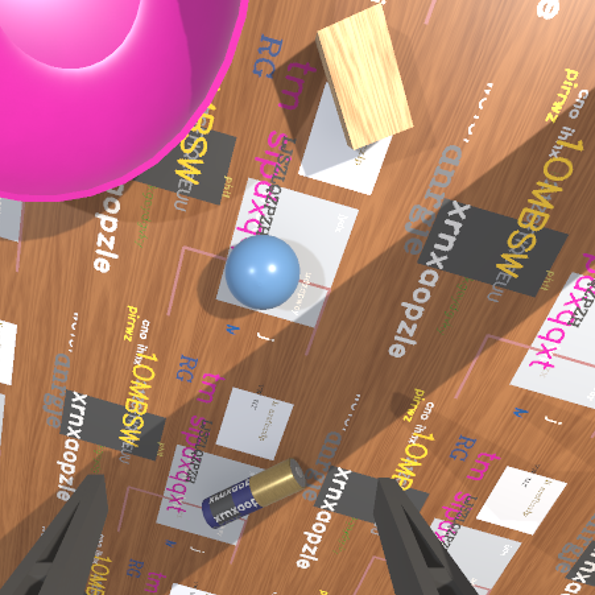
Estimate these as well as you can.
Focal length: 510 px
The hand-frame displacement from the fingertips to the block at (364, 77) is 53 millimeters right, 98 millimeters up and 147 millimeters forward.
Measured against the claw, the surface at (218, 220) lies left.
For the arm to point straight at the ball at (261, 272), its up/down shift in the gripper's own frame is 11 millimeters up.
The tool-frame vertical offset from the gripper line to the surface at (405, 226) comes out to 26 millimeters up.
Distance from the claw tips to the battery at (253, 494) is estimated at 214 millimeters.
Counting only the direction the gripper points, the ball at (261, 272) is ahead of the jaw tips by 141 millimeters.
